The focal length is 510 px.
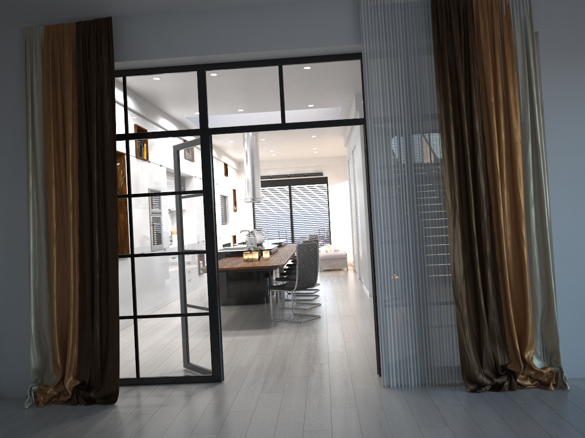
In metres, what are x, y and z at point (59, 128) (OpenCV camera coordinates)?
(-1.88, -0.62, 4.09)

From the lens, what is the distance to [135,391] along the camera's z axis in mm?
4132

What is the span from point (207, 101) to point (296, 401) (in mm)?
2521

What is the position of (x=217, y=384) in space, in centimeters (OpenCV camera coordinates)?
(-62, 149, 421)

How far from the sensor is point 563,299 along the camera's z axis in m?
3.90

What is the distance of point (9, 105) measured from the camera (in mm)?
4195

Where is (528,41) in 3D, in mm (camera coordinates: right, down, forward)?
(1815, -1266, 3892)

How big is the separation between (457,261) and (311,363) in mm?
1739

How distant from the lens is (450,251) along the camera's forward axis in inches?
147

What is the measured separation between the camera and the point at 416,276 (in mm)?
3918

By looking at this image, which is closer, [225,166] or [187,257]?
[187,257]

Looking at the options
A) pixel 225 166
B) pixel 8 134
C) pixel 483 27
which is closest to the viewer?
pixel 483 27

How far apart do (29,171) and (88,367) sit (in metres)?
1.63

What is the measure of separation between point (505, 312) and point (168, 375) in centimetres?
277

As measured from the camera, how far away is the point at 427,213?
3.95 metres

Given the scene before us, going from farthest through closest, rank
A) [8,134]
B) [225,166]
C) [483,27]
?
[225,166]
[8,134]
[483,27]

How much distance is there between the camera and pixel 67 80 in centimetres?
409

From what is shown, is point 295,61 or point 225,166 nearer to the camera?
point 295,61

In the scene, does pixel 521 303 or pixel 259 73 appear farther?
pixel 259 73

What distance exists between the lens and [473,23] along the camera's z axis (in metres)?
3.92

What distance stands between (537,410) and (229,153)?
12.1 metres

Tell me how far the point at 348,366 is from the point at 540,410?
164 centimetres

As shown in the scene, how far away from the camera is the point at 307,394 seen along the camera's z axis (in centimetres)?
383
